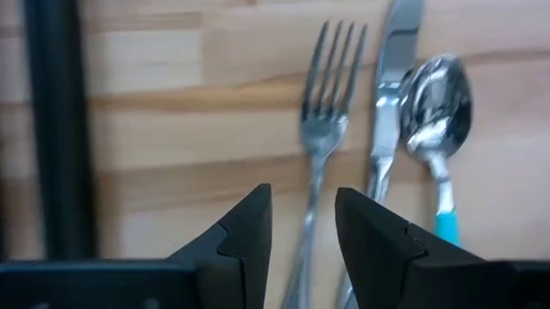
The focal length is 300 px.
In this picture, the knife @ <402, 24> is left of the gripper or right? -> Right
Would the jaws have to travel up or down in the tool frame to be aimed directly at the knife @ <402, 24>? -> Up
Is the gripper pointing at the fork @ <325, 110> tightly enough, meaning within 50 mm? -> Yes
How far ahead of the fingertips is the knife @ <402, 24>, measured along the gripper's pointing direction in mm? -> 93 mm
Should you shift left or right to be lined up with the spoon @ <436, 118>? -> Right
